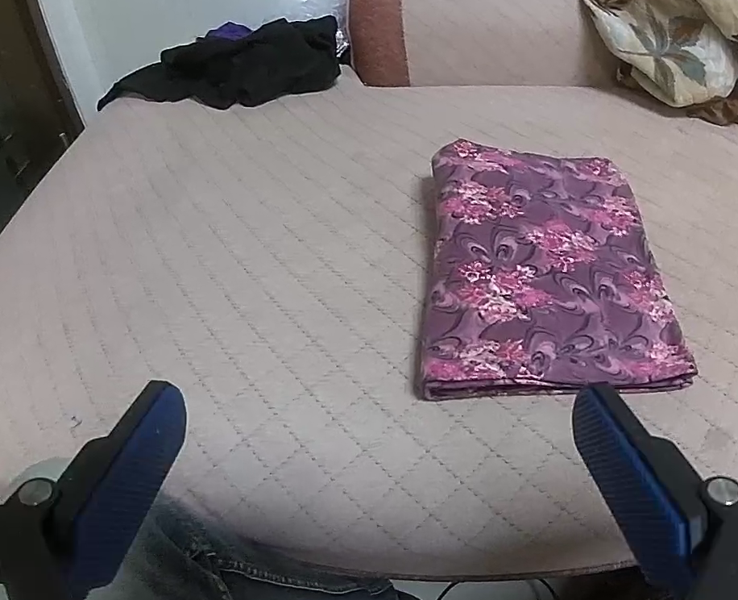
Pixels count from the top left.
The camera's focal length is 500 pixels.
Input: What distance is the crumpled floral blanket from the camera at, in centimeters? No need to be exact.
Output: It's 49 centimeters away.
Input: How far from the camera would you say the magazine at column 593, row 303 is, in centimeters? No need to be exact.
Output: I don't see any magazine in this image.
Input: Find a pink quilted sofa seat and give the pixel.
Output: column 221, row 267
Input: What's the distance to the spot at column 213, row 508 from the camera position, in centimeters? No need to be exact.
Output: Somewhere near 35 centimeters.
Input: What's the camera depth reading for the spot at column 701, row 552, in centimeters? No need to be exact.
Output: It's 6 centimeters away.
